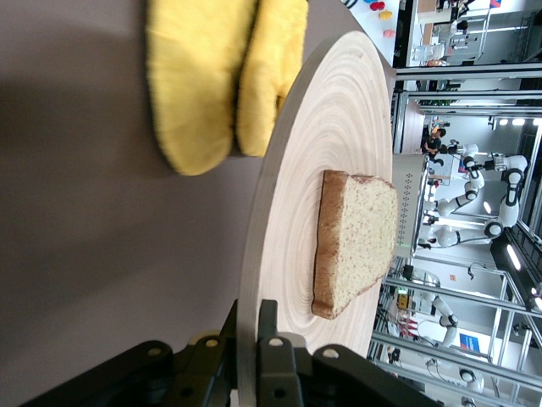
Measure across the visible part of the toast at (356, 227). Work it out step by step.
True size ≈ 10.4 cm
Opposite edges: (350, 302), (361, 176)
Size in pixels = sqrt((361 - 350)^2 + (302 - 176)^2) = 126 px
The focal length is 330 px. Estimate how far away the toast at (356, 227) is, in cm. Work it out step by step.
Distance = focal length * true size / size in pixels = 330 * 10.4 / 126 = 27.2 cm
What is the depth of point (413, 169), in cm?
73.3
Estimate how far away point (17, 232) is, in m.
0.170
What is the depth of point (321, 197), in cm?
24.1
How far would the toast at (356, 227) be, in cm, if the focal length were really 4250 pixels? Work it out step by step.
Distance = focal length * true size / size in pixels = 4250 * 10.4 / 126 = 350.8 cm
